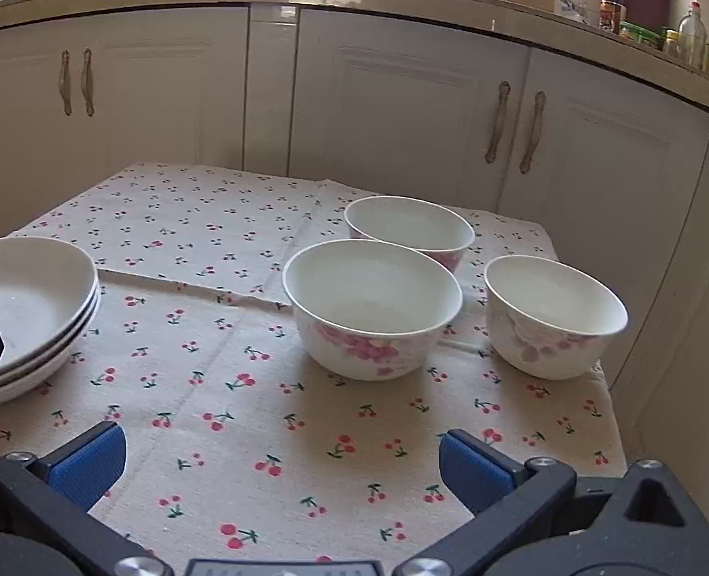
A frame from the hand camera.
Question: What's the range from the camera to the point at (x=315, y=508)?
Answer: About 21.6 cm.

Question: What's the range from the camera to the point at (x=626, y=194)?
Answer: About 76.8 cm.

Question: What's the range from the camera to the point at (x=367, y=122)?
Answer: About 79.6 cm.

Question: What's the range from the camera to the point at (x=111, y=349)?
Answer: About 29.4 cm.

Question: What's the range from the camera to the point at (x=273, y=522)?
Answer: About 20.5 cm.

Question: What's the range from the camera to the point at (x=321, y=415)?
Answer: About 27.1 cm.

